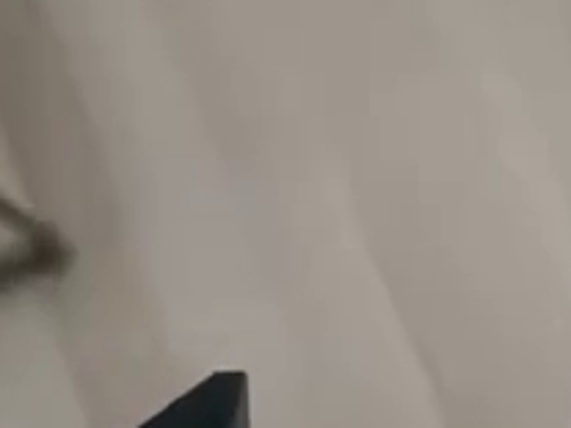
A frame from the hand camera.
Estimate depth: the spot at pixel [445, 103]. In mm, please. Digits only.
412
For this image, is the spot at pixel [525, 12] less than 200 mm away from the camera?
No
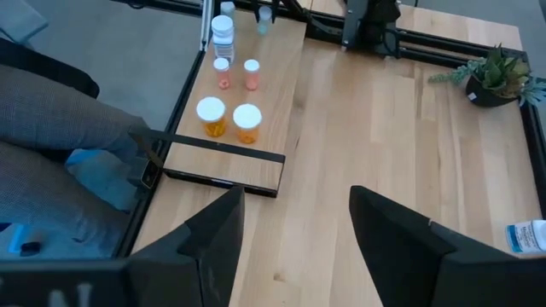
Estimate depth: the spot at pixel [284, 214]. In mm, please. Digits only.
492
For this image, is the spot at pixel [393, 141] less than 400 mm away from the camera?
No
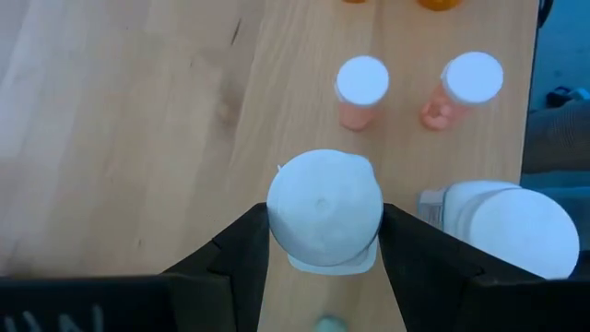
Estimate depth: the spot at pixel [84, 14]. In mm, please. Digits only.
311
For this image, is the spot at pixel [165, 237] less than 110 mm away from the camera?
No
